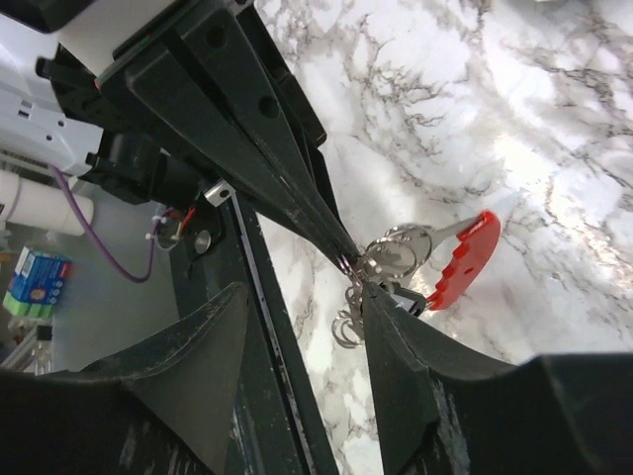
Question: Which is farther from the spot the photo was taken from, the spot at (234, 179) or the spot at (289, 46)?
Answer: the spot at (289, 46)

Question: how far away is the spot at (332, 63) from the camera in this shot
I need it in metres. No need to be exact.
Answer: 0.43 m

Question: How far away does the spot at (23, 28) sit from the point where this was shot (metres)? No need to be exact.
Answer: 0.24 m

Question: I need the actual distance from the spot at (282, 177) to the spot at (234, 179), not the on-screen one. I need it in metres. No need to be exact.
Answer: 0.04 m

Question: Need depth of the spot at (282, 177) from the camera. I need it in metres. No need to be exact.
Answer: 0.17 m

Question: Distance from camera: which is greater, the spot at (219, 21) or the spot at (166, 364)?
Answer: the spot at (219, 21)

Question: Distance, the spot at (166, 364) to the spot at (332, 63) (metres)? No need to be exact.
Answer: 0.42 m

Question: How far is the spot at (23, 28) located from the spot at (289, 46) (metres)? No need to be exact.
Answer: 0.31 m

